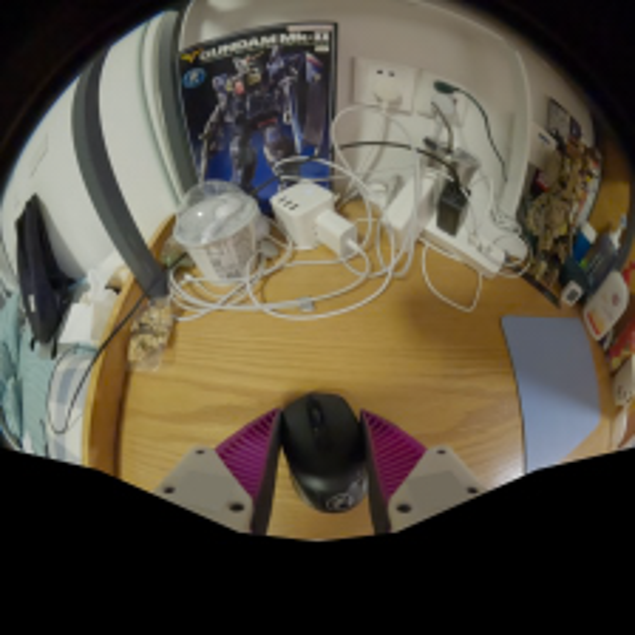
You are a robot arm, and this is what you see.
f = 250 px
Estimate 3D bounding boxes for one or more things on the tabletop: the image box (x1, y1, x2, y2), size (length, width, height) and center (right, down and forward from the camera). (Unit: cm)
- small clear plastic bag: [128, 298, 176, 371]; [9.0, 5.8, 2.4]; [-18.5, 2.1, 23.1] cm

